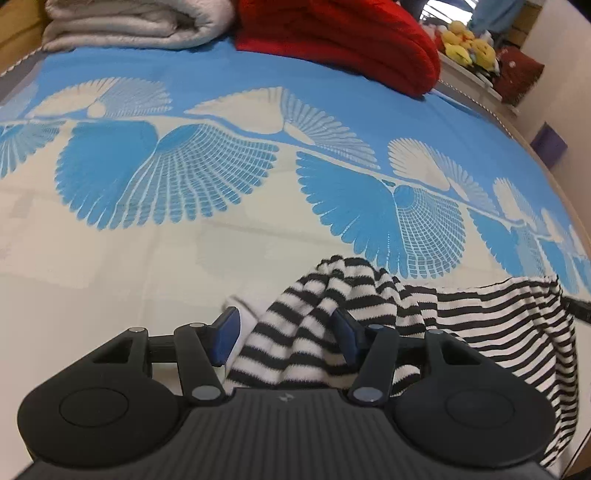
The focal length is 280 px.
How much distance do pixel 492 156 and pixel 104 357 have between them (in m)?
0.893

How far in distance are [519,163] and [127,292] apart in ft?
3.809

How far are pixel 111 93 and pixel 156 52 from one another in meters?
0.219

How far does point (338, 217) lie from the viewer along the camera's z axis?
28.2 cm

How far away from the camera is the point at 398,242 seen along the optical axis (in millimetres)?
288

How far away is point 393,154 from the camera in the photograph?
1.312ft

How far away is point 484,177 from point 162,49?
2.538 ft

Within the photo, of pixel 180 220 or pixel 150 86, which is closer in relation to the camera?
pixel 180 220

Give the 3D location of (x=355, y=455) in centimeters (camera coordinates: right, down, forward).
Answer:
(1.2, 4.0, 4.1)

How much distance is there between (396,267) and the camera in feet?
0.873

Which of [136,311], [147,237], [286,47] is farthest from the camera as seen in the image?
[286,47]

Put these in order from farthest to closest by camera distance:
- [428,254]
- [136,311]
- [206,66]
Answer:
1. [206,66]
2. [428,254]
3. [136,311]

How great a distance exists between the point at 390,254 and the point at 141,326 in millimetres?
239

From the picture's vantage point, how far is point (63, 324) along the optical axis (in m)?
0.144

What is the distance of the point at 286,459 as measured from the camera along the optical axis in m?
0.040

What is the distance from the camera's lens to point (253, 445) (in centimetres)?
4.3

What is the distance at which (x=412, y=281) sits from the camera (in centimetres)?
26.1

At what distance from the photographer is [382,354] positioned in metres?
0.079

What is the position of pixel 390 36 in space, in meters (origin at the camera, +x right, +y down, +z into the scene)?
(0.240, -0.506, 0.481)

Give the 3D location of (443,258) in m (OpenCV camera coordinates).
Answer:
(0.186, 0.013, 0.297)

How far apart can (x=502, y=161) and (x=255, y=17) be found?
784mm

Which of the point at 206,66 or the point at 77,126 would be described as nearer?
the point at 77,126

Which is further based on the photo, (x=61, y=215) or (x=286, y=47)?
(x=286, y=47)
